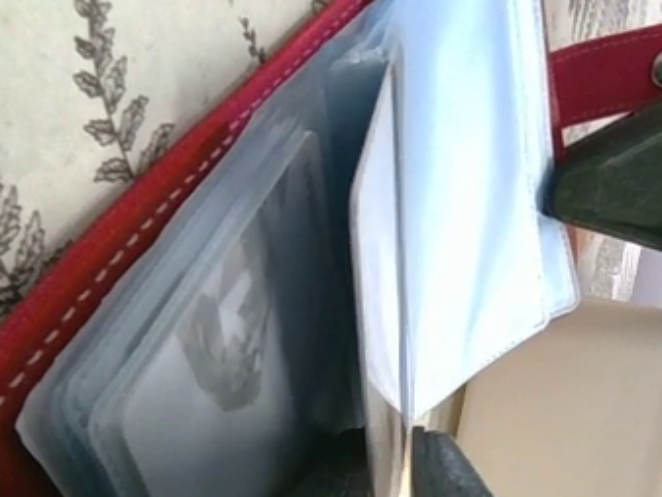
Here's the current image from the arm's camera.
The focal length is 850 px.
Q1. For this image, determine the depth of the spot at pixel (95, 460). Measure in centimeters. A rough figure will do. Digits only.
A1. 8

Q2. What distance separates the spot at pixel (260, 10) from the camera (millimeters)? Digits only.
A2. 116

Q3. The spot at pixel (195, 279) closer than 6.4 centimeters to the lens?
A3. No

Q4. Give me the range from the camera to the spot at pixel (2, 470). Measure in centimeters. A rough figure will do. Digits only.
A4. 8

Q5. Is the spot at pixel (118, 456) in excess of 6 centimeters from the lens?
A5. Yes

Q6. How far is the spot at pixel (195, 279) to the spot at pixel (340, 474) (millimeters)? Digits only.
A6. 38

